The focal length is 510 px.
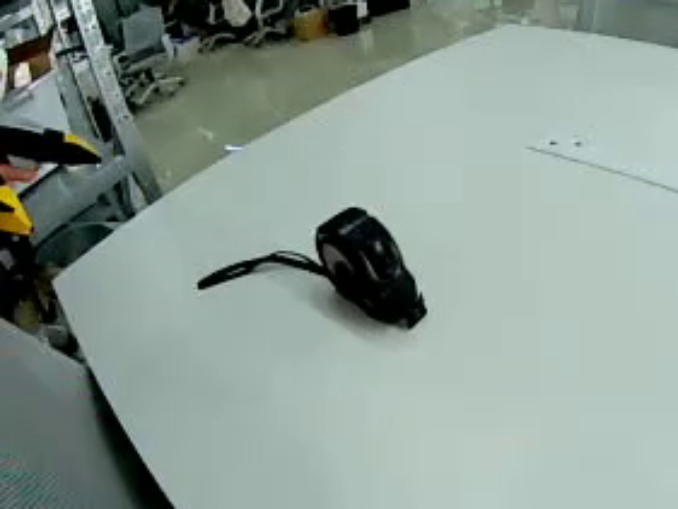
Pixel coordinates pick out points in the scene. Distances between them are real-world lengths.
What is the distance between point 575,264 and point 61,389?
0.513 meters

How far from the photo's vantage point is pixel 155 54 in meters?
4.819

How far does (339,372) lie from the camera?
41.3cm

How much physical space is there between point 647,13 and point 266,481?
1.218 m

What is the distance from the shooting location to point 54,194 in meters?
1.177

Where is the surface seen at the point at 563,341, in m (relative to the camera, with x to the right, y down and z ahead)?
(0.176, 0.068, 0.373)

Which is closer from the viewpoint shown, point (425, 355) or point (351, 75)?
point (425, 355)

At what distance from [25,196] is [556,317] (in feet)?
4.549

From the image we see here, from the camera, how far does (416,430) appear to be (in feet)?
1.145

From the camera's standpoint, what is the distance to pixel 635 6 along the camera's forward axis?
964 millimetres

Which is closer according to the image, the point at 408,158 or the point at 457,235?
the point at 457,235

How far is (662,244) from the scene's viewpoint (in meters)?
0.426

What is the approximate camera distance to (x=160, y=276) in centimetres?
61.1

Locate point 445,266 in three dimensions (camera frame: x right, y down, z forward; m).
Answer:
(0.101, 0.011, 0.483)

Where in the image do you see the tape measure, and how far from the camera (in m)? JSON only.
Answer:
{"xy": [370, 264], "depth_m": 0.417}

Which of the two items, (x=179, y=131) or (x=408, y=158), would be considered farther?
(x=179, y=131)

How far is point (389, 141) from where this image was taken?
736 mm

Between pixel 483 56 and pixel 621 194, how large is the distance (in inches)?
23.15
